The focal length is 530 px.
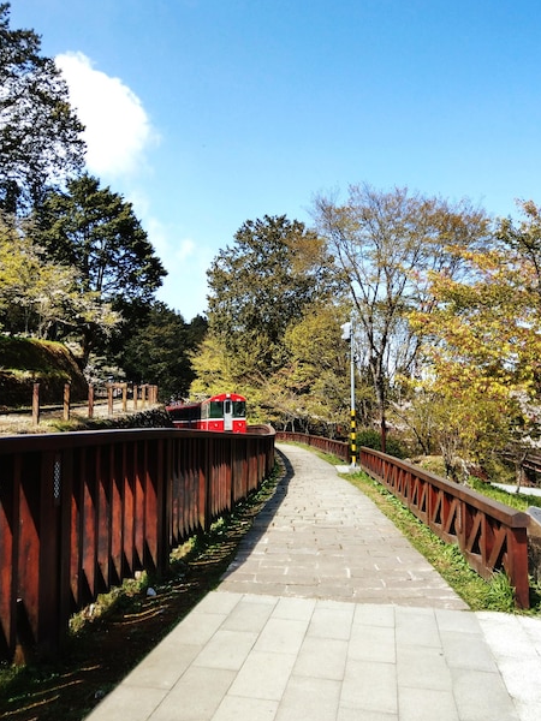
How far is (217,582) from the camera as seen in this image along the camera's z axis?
436cm

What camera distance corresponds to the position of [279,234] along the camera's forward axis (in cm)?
4279

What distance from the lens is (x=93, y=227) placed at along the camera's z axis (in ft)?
125

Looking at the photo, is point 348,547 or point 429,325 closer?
point 348,547

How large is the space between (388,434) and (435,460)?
5940 mm

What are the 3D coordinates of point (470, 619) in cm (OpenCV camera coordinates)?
(135, 175, 361)

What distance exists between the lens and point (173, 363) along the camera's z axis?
49.9 meters

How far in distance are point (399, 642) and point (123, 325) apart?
3827 centimetres

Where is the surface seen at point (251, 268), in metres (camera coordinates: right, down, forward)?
(-1.47, -7.27, 41.95)

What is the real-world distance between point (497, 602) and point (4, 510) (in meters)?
3.39

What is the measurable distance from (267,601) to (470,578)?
1.84 m

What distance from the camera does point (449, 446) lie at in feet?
50.4

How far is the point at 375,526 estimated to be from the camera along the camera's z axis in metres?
7.25

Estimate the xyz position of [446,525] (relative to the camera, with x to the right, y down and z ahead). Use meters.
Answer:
(1.94, 1.82, 5.90)

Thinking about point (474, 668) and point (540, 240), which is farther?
point (540, 240)

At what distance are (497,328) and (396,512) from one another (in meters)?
3.86

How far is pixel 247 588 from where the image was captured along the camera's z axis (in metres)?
4.23

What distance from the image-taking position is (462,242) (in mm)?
20137

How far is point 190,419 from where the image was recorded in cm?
2737

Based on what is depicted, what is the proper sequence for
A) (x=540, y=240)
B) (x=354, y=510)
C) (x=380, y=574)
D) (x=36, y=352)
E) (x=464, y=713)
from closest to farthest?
1. (x=464, y=713)
2. (x=380, y=574)
3. (x=354, y=510)
4. (x=540, y=240)
5. (x=36, y=352)

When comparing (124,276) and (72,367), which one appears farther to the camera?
(124,276)

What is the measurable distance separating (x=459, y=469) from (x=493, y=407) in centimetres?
583

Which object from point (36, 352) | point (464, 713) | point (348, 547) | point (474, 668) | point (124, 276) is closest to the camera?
point (464, 713)
